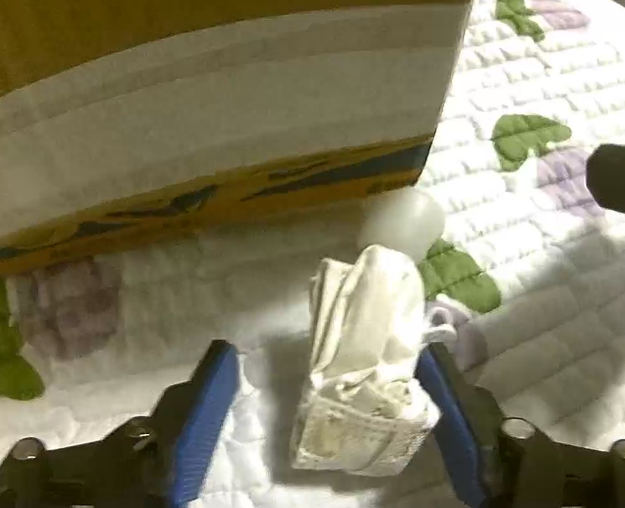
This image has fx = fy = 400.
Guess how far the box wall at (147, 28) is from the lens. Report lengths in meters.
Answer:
Approx. 0.068 meters
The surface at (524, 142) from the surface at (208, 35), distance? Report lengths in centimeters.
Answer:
Approx. 13.6 centimeters
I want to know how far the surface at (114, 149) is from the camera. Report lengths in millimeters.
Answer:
Approx. 90 millimeters
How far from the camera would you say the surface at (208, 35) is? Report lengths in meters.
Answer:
Approx. 0.074 meters
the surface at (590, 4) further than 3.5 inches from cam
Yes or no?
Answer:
Yes
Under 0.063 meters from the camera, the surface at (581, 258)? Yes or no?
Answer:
No
